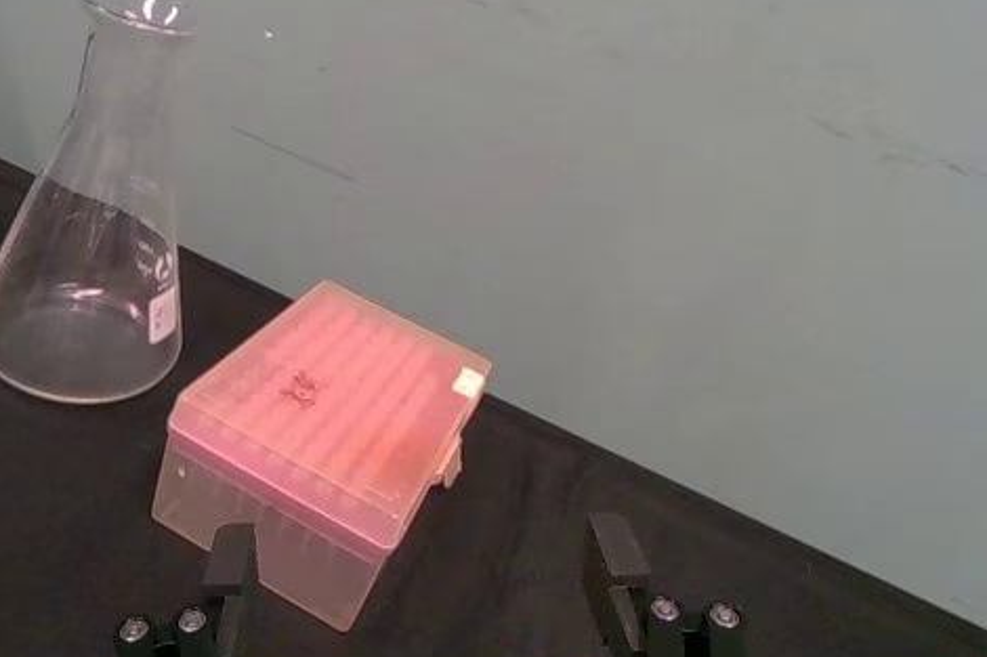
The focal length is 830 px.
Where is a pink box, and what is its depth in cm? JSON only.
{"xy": [324, 443], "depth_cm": 26.7}
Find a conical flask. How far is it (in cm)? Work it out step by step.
Location: (93, 244)
Opposite edges: (50, 400), (188, 24)
Size in the image = √((188 − 50)² + (400 − 24)²) = 401 px
Real size ≈ 15.0 cm
Distance = focal length × real size / size in the image = 830 × 15.0 / 401 = 31.0 cm
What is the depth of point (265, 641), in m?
0.259
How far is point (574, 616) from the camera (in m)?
0.311
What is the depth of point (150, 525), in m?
0.282
